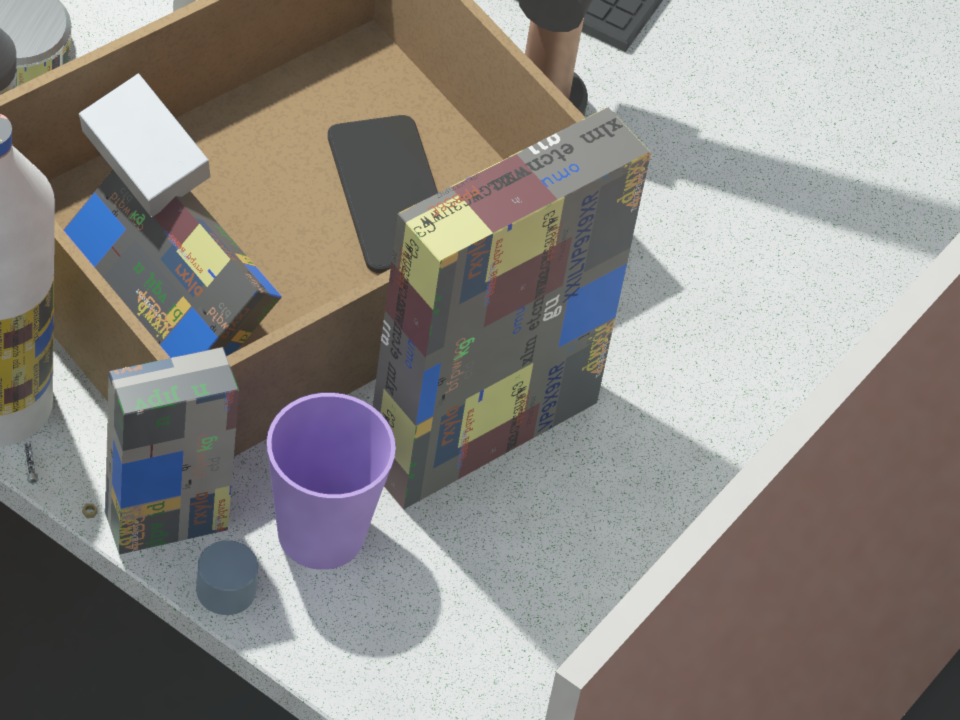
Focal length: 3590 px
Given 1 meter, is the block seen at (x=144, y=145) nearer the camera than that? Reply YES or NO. NO
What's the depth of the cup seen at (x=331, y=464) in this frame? I'd estimate 2.61 meters.
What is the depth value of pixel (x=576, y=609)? 2.60 meters or so.
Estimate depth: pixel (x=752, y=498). It's roughly 2.36 meters from the lens.
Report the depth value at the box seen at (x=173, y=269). Roughly 2.67 meters.
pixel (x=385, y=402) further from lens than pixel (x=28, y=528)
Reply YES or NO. NO
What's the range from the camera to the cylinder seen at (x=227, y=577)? About 2.55 meters.
